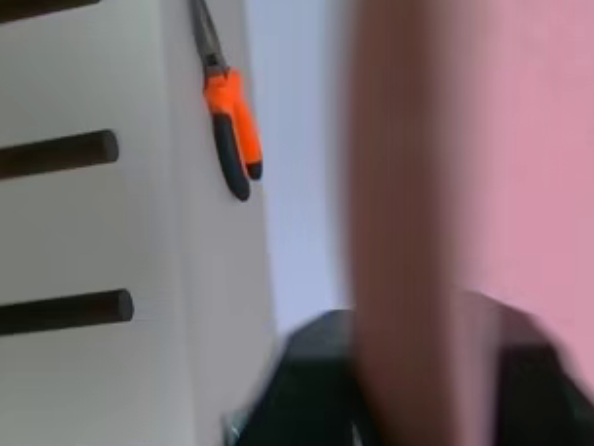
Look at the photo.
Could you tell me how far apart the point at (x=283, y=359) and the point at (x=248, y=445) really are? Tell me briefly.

Taking depth into account, the point at (x=283, y=359) and the point at (x=248, y=445) are 1 cm apart.

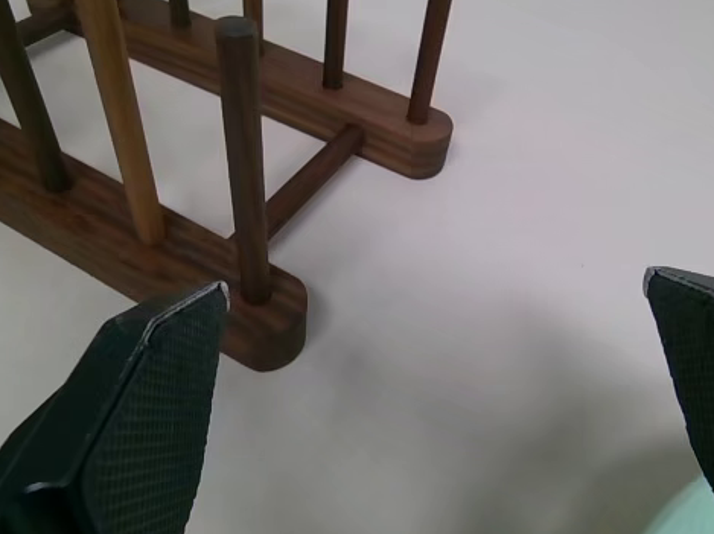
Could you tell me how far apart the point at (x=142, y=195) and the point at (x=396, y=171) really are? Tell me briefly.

Taking depth into account, the point at (x=142, y=195) and the point at (x=396, y=171) are 10 cm apart.

